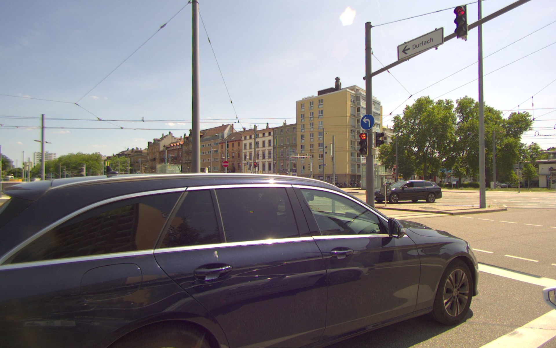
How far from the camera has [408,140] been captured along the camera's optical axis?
63074 mm

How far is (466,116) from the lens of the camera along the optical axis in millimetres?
62984

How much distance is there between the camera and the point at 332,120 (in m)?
70.6

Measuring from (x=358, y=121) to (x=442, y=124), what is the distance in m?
58.5

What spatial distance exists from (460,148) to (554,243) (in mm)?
70301

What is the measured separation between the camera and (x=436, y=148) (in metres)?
61.4

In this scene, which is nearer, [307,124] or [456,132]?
[456,132]

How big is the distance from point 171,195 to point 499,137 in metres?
75.5

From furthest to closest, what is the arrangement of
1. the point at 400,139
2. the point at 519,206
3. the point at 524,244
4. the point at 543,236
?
the point at 400,139 → the point at 519,206 → the point at 543,236 → the point at 524,244

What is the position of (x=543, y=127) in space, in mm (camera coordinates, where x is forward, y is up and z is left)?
(22247, 3673, -20563)

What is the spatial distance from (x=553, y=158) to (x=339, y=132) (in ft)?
198

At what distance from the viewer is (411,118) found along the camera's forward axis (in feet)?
233

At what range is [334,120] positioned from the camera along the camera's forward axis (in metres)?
70.3

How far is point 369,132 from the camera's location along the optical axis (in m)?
74.5

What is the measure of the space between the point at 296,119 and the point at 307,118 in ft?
11.7

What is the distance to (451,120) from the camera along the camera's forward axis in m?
62.8

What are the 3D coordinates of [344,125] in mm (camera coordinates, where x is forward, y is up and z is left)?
(68270, 11580, -15506)

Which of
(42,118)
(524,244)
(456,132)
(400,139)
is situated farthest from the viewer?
(400,139)

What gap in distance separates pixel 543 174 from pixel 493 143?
19.7 meters

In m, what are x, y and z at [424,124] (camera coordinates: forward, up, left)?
(60.78, 10.50, -30.74)

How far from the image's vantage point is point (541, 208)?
46.2 feet

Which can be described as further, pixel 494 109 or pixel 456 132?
pixel 494 109

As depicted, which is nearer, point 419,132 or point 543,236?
point 543,236
